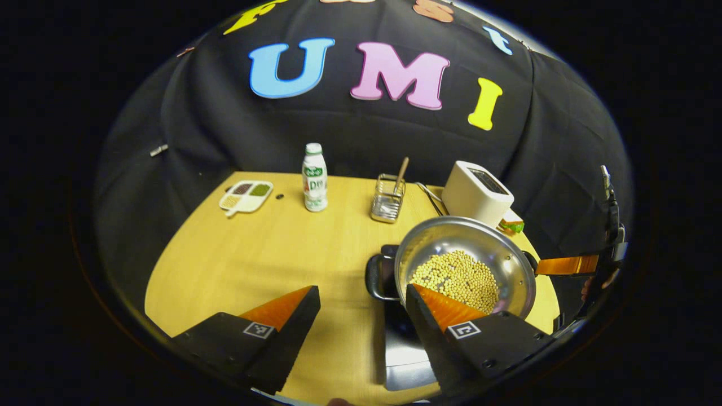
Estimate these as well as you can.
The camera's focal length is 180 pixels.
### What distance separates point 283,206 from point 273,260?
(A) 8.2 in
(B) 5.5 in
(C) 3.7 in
A

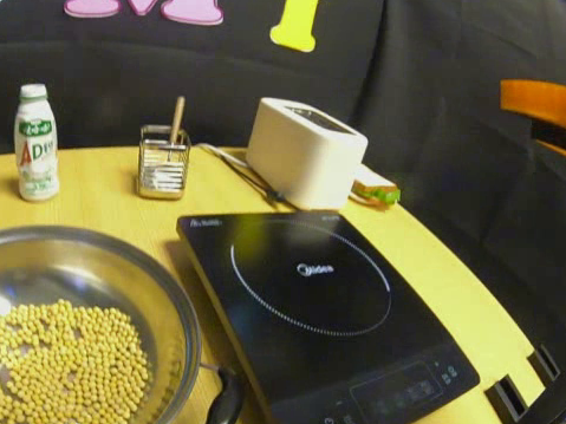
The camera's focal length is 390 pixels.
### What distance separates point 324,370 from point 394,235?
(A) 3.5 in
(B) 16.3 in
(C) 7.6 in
B

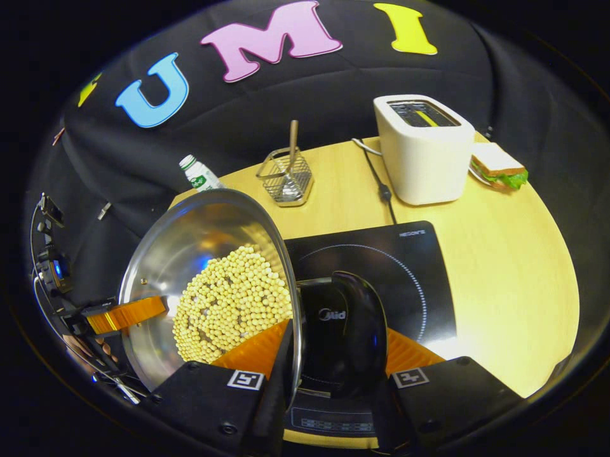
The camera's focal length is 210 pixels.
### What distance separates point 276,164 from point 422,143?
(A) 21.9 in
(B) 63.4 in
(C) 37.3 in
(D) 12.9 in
D

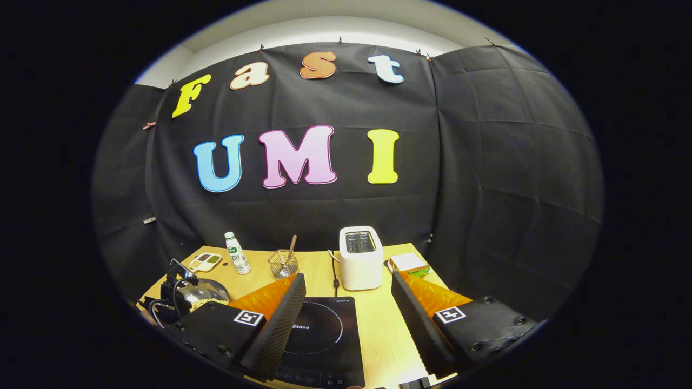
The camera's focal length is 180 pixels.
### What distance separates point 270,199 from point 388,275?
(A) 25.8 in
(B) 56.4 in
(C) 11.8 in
A

